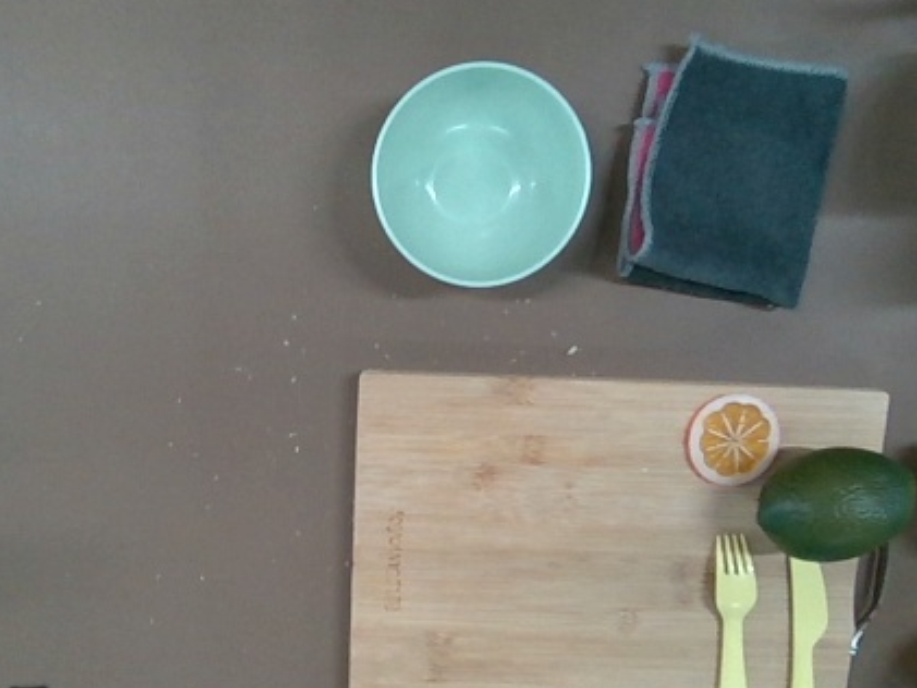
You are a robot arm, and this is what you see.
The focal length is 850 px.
Query: Hooking the avocado and towing it rightward across the picture would take it which way, away from the centre or toward the centre?
Result: away from the centre
Query: Should the operator aim the camera further left or right to push the avocado out of the frame sooner?
Result: left
